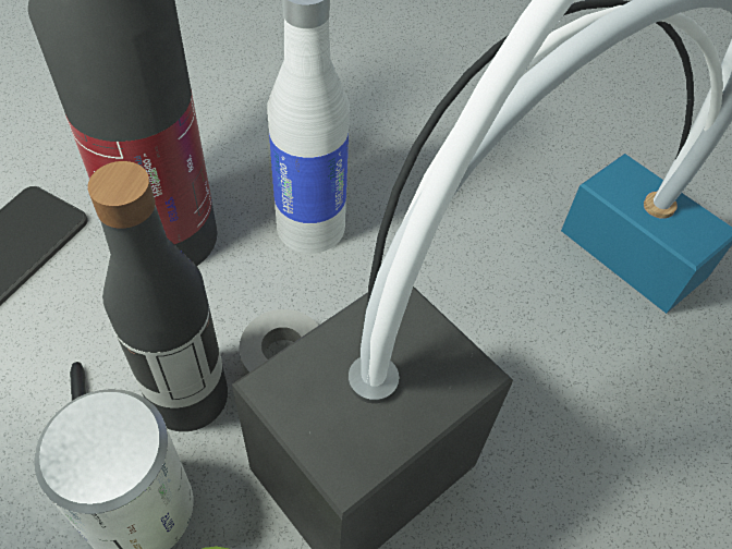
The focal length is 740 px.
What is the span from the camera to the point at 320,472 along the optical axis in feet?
1.24

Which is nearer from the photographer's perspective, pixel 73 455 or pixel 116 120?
pixel 73 455

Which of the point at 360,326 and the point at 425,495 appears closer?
the point at 360,326

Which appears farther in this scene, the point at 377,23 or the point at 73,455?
the point at 377,23

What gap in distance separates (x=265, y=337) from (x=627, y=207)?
0.30 m

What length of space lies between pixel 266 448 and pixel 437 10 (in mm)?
592

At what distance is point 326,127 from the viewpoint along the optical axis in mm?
518

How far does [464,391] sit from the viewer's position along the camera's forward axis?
411 millimetres

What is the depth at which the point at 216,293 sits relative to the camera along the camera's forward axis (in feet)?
1.97

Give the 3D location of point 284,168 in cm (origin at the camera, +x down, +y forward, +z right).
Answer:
(-8.0, 55.2, -6.1)

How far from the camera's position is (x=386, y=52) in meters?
0.79

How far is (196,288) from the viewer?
0.43 m

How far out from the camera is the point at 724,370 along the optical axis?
581mm

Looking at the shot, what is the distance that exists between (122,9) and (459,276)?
0.34 m

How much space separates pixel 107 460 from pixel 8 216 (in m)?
0.32

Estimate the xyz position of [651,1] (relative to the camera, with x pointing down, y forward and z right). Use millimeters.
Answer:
(-118, 326, 124)

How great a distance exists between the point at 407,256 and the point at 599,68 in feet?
1.82

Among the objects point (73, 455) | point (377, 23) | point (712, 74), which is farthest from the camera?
point (377, 23)

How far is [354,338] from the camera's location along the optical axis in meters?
0.43

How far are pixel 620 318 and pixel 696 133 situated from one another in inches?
6.08

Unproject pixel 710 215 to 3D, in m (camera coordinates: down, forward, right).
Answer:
(-0.046, 0.590, 0.269)

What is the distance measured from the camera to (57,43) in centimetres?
42.2

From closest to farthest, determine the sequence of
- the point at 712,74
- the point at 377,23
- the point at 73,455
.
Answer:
the point at 73,455
the point at 712,74
the point at 377,23
